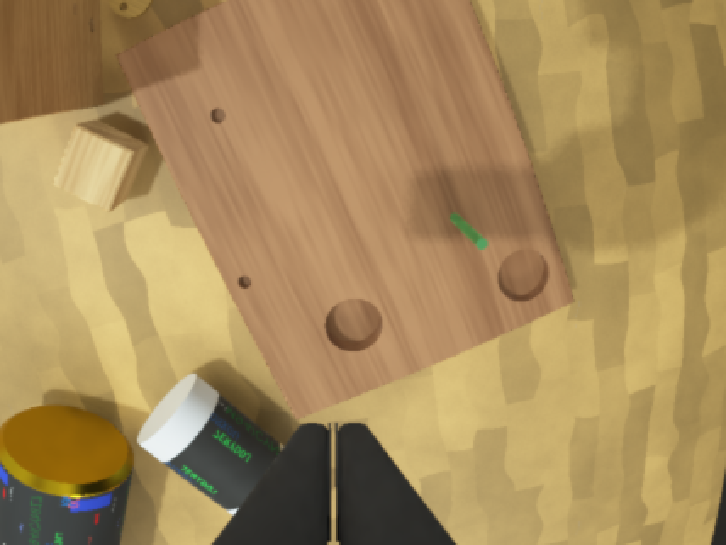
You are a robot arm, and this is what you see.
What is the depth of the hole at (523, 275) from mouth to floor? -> 0.3 inches
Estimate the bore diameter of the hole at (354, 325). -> 1.1 inches
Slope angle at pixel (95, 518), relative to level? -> 46 deg
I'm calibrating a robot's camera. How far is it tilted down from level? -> 71 deg
